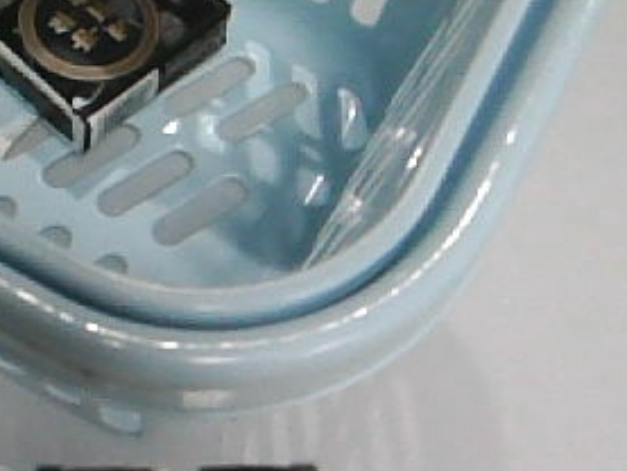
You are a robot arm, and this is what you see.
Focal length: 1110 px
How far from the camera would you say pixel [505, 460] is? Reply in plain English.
From the lens, pixel [505, 460] is about 37.8 cm away.
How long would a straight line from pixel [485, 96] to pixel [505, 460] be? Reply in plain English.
In the real scene, pixel [485, 96] and pixel [505, 460] are separated by 19.9 cm, point to point.
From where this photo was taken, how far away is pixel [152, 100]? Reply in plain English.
From where the picture was taken, pixel [152, 100] is about 40.2 cm away.
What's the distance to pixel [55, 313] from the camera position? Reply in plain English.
Judging by eye, pixel [55, 313] is 17.3 cm from the camera.
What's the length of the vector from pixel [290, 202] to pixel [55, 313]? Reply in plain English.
Pixel [55, 313] lies at a distance from pixel [290, 202] of about 22.7 cm.
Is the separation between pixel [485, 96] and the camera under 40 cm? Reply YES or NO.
YES
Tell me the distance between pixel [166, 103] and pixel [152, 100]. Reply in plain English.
The vector from pixel [166, 103] to pixel [152, 100] has a length of 0.5 cm.
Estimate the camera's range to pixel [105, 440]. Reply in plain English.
The estimated depth of pixel [105, 440] from the camera is 35.5 cm.
